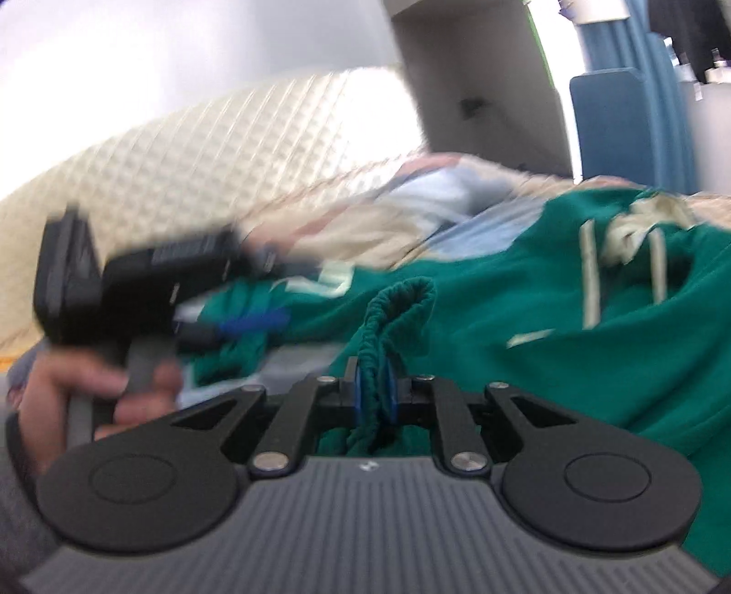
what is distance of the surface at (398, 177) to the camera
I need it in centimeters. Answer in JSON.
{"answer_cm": 91.8}
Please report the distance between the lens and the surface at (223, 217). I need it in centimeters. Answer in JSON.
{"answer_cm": 85.9}
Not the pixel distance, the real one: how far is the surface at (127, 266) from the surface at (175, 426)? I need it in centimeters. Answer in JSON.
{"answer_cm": 11.4}
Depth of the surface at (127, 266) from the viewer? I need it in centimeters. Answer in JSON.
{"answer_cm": 13.5}
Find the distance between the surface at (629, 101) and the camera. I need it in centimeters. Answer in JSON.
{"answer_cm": 88.4}
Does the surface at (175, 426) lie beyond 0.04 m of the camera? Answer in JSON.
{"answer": true}
